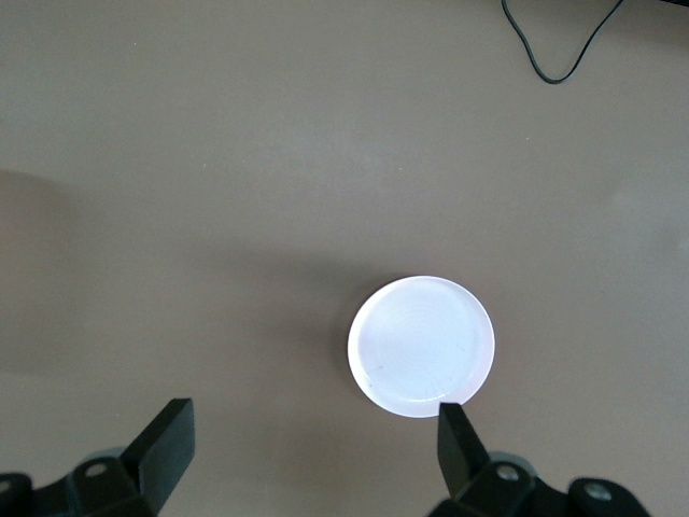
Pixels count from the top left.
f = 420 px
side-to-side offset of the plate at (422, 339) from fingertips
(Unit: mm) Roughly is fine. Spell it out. Right by one hundred ten millimetres
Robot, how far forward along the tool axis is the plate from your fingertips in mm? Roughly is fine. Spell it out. Three hundred sixty-one millimetres
